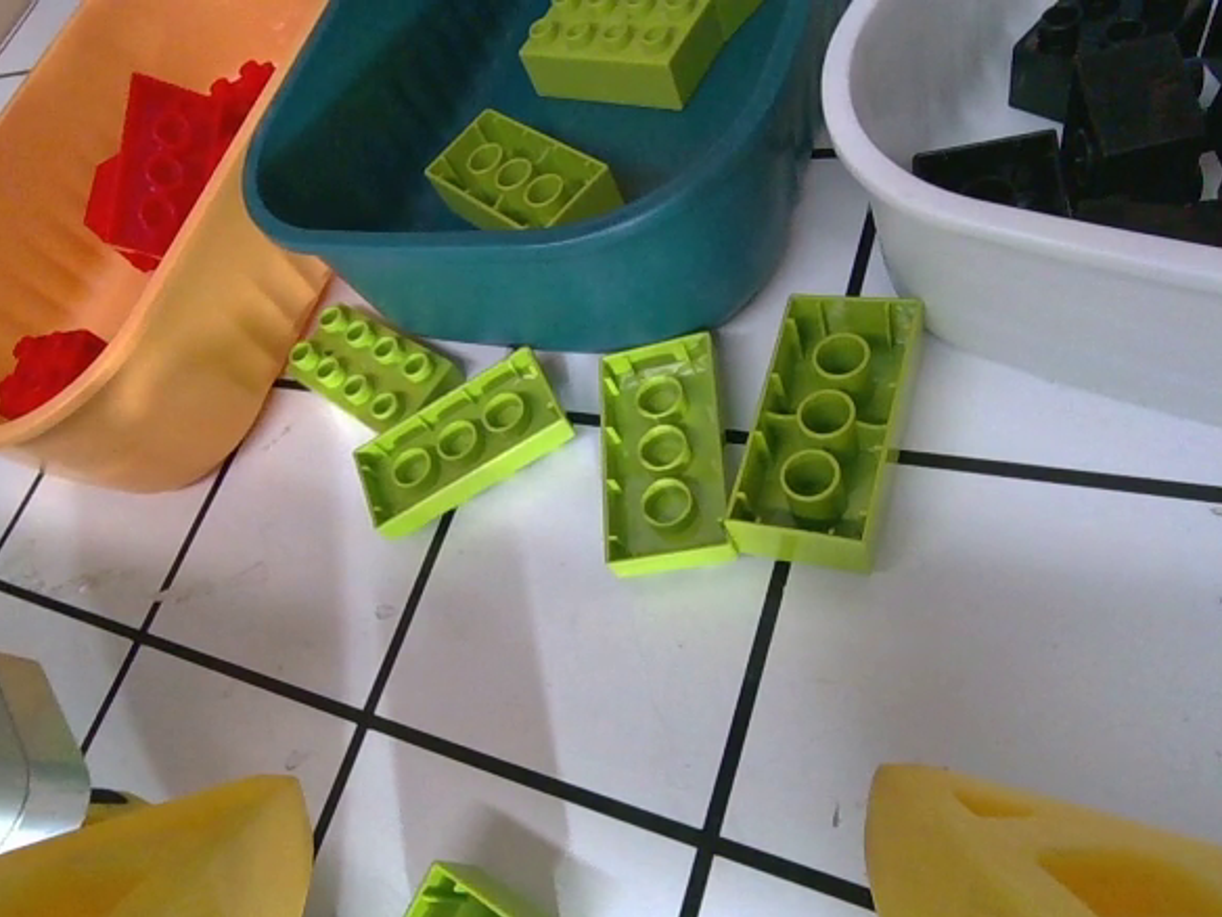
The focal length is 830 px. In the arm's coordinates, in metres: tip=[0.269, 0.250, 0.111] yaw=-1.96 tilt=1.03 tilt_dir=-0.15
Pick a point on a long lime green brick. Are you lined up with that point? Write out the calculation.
Long lime green brick: at (812, 480)
Spot straight below the gripper: (758, 891)
Error right in the picture ≈ 0.027 m
Error up in the picture ≈ 0.084 m
Picture right, in the arm's axes = (cos(yaw), sin(yaw)) = (cos(-1.96), sin(-1.96)) = (-0.379, -0.925)
Picture up, in the arm's axes = (-sin(yaw), cos(yaw)) = (0.925, -0.379)
Move = error right × picture right + error up × picture up = 0.027 × (-0.379, -0.925) + 0.084 × (0.925, -0.379) = (0.067, -0.057) m
New position = tip + move = (0.269, 0.250) + (0.067, -0.057) = (0.336, 0.193) m
Length of the move = √(0.067² + (-0.057)²) = 0.088 m
Lined up (within 0.02 m)? 0.088 ≥ 0.02, so no
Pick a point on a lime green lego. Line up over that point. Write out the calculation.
Lime green lego: at (503, 419)
Spot straight below the gripper: (758, 891)
Error right in the picture ≈ -0.056 m
Error up in the picture ≈ 0.129 m
Picture right, in the arm's axes = (cos(yaw), sin(yaw)) = (cos(-1.96), sin(-1.96)) = (-0.379, -0.925)
Picture up, in the arm's axes = (-sin(yaw), cos(yaw)) = (0.925, -0.379)
Move = error right × picture right + error up × picture up = -0.056 × (-0.379, -0.925) + 0.129 × (0.925, -0.379) = (0.141, 0.003) m
New position = tip + move = (0.269, 0.250) + (0.141, 0.003) = (0.410, 0.253) m
Length of the move = √(0.141² + 0.003²) = 0.141 m
Lined up to begin with (within 0.02 m)? 0.141 ≥ 0.02, so no
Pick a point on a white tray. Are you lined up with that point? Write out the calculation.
White tray: at (1116, 312)
Spot straight below the gripper: (758, 891)
Error right in the picture ≈ 0.088 m
Error up in the picture ≈ 0.091 m
Picture right, in the arm's axes = (cos(yaw), sin(yaw)) = (cos(-1.96), sin(-1.96)) = (-0.379, -0.925)
Picture up, in the arm's axes = (-sin(yaw), cos(yaw)) = (0.925, -0.379)
Move = error right × picture right + error up × picture up = 0.088 × (-0.379, -0.925) + 0.091 × (0.925, -0.379) = (0.051, -0.116) m
New position = tip + move = (0.269, 0.250) + (0.051, -0.116) = (0.320, 0.134) m
Length of the move = √(0.051² + (-0.116)²) = 0.127 m
Lined up (within 0.02 m)? 0.127 ≥ 0.02, so no
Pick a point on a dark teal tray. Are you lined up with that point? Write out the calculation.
Dark teal tray: at (390, 78)
Spot straight below the gripper: (758, 891)
Error right in the picture ≈ -0.086 m
Error up in the picture ≈ 0.260 m
Picture right, in the arm's axes = (cos(yaw), sin(yaw)) = (cos(-1.96), sin(-1.96)) = (-0.379, -0.925)
Picture up, in the arm's axes = (-sin(yaw), cos(yaw)) = (0.925, -0.379)
Move = error right × picture right + error up × picture up = -0.086 × (-0.379, -0.925) + 0.260 × (0.925, -0.379) = (0.273, -0.019) m
New position = tip + move = (0.269, 0.250) + (0.273, -0.019) = (0.542, 0.231) m
Length of the move = √(0.273² + (-0.019)²) = 0.274 m
Lined up (within 0.02 m)? 0.274 ≥ 0.02, so no
